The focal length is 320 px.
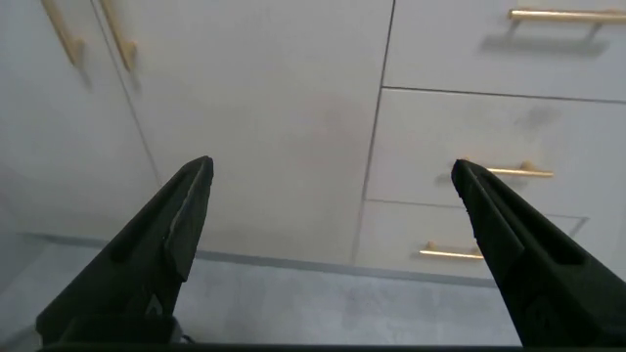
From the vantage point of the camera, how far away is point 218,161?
1.840ft

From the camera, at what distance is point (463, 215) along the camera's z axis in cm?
58.4

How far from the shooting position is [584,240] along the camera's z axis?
59.6 cm
